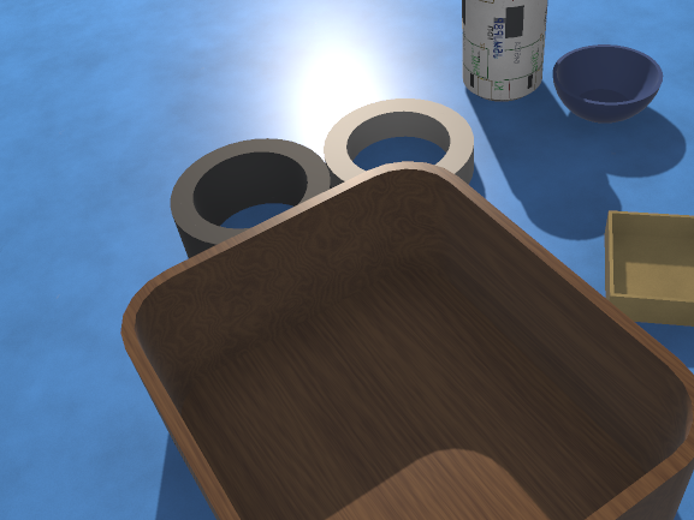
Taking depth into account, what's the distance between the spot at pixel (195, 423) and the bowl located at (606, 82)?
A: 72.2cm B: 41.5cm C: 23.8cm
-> B
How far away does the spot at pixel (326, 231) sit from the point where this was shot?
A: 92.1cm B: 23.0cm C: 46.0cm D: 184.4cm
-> C
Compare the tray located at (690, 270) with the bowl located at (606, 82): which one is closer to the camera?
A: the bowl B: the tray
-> B
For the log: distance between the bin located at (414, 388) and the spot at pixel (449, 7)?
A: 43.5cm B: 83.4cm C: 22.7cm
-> A
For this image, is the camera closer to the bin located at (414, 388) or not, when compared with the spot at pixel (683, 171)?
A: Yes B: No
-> A
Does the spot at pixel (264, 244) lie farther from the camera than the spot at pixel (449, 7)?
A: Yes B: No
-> B
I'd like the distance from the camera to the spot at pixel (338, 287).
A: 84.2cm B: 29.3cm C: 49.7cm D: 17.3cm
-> C
